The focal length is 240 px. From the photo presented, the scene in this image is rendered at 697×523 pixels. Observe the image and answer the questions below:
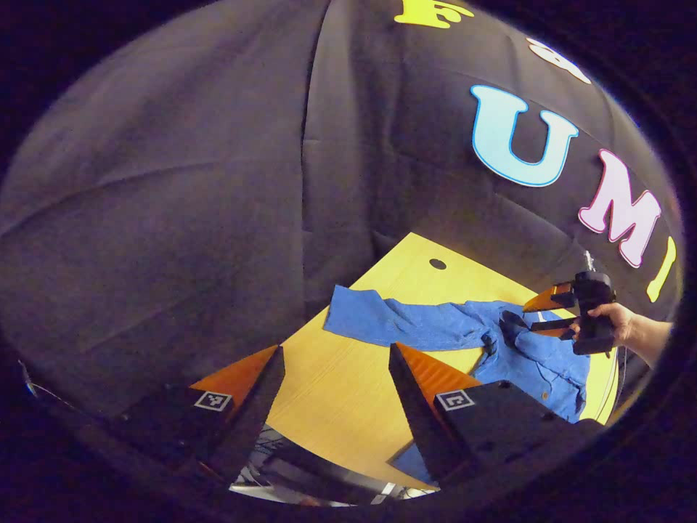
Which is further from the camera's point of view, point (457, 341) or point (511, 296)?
point (511, 296)

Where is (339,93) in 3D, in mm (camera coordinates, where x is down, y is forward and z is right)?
(-586, 534, -18)

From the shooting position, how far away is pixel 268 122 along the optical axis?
455mm

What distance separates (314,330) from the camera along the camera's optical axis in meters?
0.402

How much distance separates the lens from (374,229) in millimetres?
858

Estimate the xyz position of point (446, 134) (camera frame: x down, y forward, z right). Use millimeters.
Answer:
(-416, 532, 286)

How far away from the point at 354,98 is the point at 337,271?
2.347ft

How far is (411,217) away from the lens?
75.7cm

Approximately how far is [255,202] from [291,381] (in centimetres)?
47.0

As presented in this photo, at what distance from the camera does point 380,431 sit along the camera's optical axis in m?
0.252

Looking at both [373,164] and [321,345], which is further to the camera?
[373,164]

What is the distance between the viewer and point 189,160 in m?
0.350

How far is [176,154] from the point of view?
1.048 feet

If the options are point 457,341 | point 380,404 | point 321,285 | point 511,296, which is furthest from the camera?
point 321,285

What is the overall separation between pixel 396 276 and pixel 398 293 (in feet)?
0.208

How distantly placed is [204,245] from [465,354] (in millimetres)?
621

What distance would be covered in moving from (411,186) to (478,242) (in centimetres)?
30.1

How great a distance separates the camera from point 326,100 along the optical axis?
0.528m

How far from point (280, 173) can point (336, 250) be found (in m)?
0.391

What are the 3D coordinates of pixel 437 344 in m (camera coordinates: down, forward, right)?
(0.180, 0.400, 0.174)

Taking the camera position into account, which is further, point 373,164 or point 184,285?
point 373,164

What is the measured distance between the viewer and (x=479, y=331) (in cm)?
41.8

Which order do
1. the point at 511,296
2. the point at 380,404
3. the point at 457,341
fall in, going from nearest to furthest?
the point at 380,404, the point at 457,341, the point at 511,296
